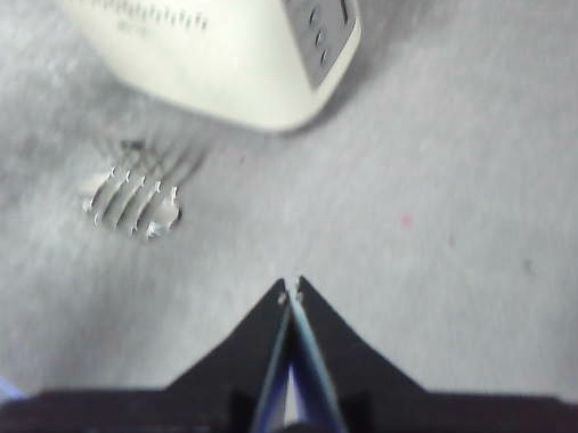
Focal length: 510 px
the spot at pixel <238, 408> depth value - 6 centimeters.
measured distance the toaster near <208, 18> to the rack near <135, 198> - 20 centimeters.
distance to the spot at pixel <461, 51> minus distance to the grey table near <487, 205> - 7 centimeters.
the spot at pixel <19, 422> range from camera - 5 centimeters.
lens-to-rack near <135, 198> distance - 48 centimeters.
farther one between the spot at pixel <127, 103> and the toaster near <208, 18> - The spot at pixel <127, 103>.
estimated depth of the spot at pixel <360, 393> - 8 centimeters.
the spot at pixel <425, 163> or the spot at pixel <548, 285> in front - The spot at pixel <548, 285>.
